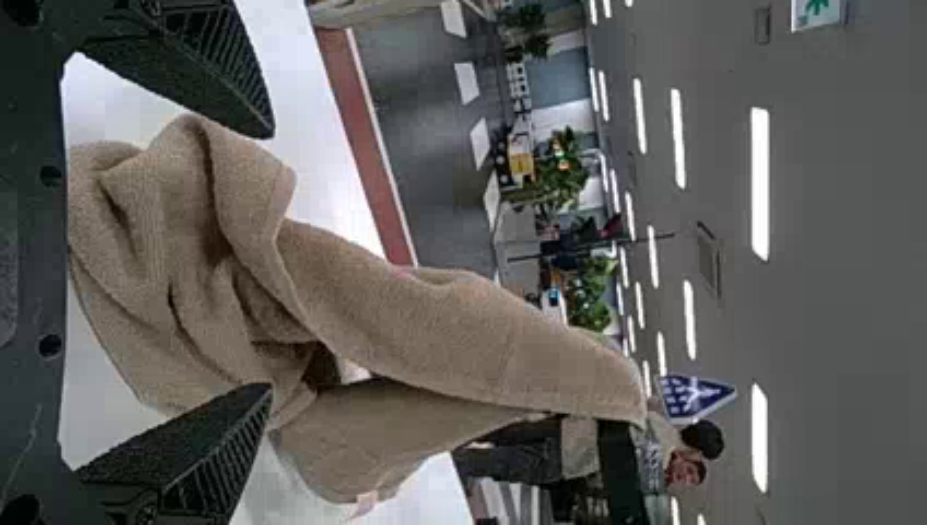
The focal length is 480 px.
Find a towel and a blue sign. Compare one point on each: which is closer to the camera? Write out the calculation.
Towel: at (158, 246), depth ≈ 27.8 cm
Blue sign: at (694, 397), depth ≈ 327.8 cm
Compare the depths: 27.8 < 327.8
Closer to the camera: towel
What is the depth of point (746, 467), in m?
5.148
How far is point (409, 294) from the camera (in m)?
0.282
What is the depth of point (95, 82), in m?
0.269
